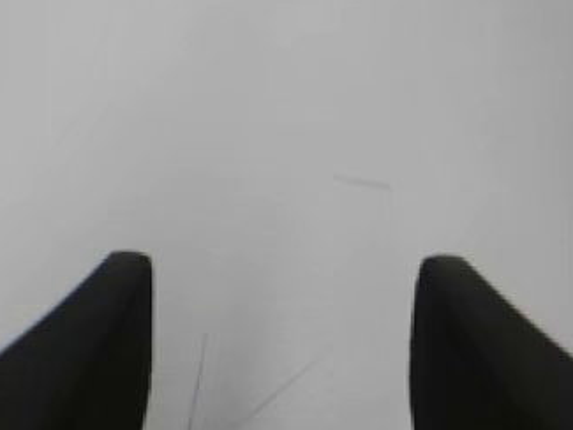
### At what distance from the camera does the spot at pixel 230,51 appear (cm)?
approx. 46.8 cm

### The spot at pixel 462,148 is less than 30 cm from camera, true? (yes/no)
no

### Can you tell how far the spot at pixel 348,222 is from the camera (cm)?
approx. 41.6 cm

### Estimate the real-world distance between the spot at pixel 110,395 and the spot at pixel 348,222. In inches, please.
approx. 12.7 in

